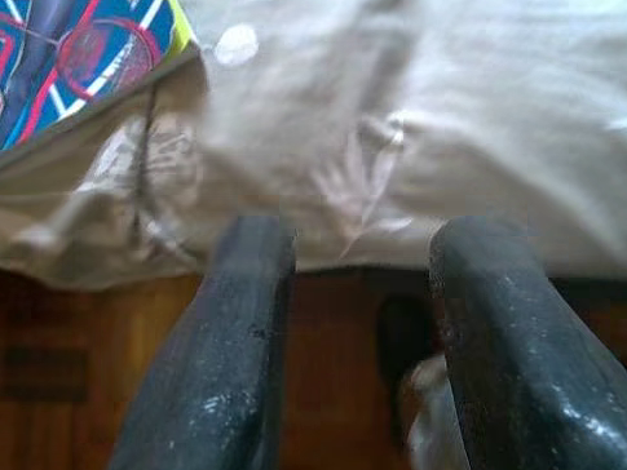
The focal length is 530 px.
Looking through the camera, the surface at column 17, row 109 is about 192mm away.
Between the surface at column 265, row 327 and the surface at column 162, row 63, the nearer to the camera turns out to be the surface at column 265, row 327.
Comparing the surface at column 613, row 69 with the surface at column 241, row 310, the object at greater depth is the surface at column 613, row 69.
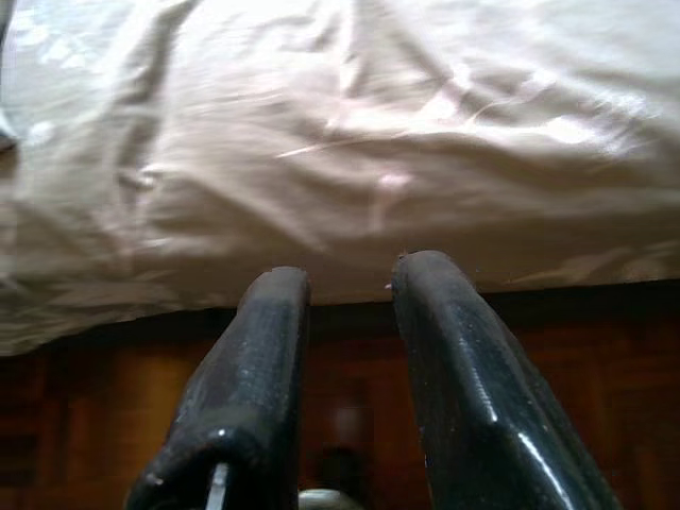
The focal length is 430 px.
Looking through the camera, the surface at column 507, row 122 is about 236mm away.
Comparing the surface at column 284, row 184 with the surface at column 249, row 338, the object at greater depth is the surface at column 284, row 184.
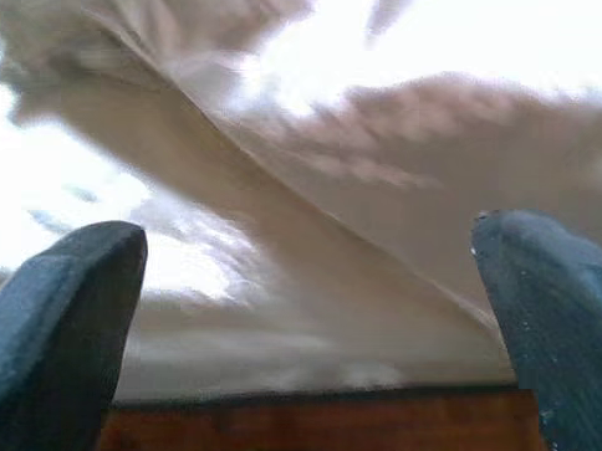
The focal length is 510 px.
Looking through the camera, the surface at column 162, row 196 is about 205mm away.
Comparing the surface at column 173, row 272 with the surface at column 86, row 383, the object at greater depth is the surface at column 173, row 272.
